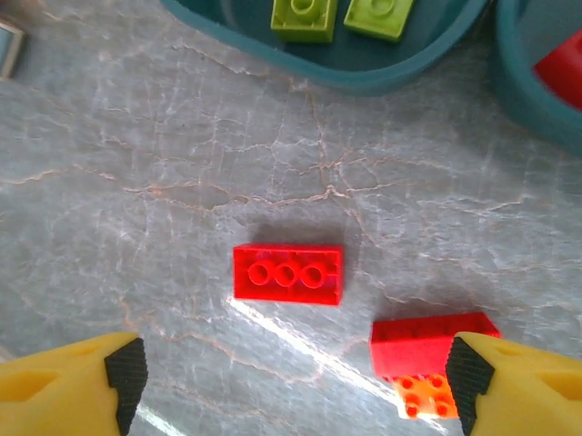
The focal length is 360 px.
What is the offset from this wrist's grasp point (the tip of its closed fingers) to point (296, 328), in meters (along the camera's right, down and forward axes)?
(0.000, 0.038, 0.135)

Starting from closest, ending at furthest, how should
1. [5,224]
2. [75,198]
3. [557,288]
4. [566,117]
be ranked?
1. [566,117]
2. [557,288]
3. [75,198]
4. [5,224]

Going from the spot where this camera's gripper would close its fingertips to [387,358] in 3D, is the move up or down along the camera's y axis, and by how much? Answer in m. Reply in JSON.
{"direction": "down", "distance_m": 0.039}

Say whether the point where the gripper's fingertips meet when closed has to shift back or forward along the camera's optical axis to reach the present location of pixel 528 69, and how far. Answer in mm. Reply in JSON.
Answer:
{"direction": "forward", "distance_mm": 36}

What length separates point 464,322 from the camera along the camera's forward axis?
0.190 m

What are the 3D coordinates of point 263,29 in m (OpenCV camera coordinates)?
(-0.020, -0.115, 0.219)

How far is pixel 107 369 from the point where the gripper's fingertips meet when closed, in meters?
0.044

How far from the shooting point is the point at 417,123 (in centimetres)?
20.2

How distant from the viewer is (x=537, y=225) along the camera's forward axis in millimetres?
190

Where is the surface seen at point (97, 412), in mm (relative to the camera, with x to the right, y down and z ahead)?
(-40, 41, 72)

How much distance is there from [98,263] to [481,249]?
0.262m

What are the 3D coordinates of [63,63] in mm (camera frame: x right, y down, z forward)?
(-174, -114, 264)

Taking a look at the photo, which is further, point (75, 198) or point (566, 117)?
point (75, 198)

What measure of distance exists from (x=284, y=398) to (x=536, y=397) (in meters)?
0.201

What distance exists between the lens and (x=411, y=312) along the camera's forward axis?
0.209 m

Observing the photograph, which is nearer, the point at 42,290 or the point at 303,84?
the point at 303,84

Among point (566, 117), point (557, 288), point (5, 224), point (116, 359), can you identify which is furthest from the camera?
point (5, 224)

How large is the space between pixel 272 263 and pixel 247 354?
75 mm

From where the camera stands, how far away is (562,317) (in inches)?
7.45

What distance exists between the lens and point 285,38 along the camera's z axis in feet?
0.678

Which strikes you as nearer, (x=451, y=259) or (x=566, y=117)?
(x=566, y=117)

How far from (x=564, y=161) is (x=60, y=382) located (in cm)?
22.8

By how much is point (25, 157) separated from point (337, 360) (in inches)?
11.10

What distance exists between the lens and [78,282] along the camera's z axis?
0.272 meters

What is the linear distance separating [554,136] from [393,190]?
8.1 centimetres

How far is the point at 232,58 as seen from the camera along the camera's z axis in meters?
0.229

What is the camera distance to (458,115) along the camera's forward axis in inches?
7.74
